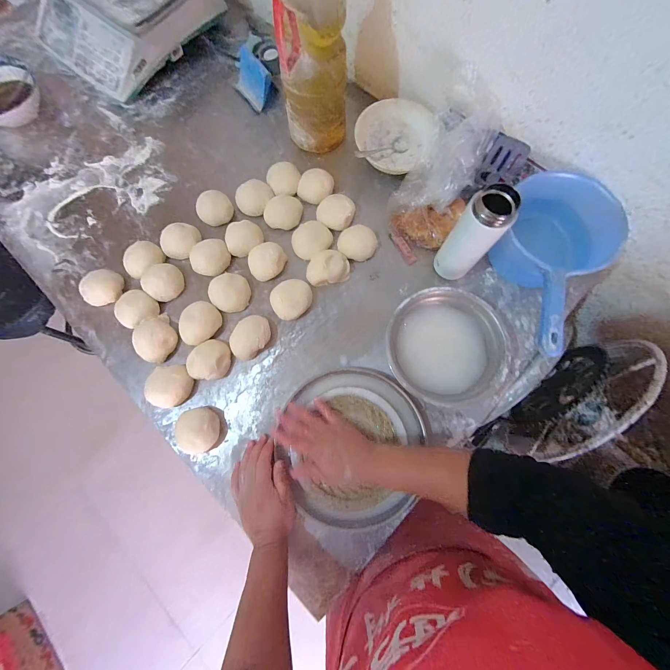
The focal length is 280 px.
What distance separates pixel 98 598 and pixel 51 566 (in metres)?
0.24

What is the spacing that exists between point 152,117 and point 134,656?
6.156 feet

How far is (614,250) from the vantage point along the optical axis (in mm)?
469

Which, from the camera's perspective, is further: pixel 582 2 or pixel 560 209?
pixel 560 209

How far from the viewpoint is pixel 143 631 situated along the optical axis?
1163mm

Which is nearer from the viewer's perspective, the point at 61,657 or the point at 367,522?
the point at 367,522

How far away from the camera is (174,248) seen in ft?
1.79

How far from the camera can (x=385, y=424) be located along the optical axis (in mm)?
467

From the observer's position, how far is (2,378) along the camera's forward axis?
4.777 ft

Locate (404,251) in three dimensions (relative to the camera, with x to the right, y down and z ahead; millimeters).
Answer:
(137, -164, 557)

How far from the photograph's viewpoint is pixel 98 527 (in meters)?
1.33

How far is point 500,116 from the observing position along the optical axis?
19.61 inches

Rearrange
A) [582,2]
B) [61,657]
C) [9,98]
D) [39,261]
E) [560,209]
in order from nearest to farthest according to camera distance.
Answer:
[582,2], [560,209], [39,261], [9,98], [61,657]

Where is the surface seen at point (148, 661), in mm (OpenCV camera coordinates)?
(-734, 1286, 1120)

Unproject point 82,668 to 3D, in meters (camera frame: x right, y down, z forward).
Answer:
(-0.971, 1.281, 1.090)

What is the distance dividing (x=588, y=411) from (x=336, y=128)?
727 mm

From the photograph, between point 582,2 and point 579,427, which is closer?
point 582,2

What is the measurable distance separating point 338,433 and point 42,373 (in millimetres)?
1910

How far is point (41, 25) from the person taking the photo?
688 millimetres

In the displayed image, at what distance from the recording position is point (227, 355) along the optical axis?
0.50 m

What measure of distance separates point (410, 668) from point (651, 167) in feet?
2.21

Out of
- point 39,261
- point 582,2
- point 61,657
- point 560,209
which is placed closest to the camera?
point 582,2

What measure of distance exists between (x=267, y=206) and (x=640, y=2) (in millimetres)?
555
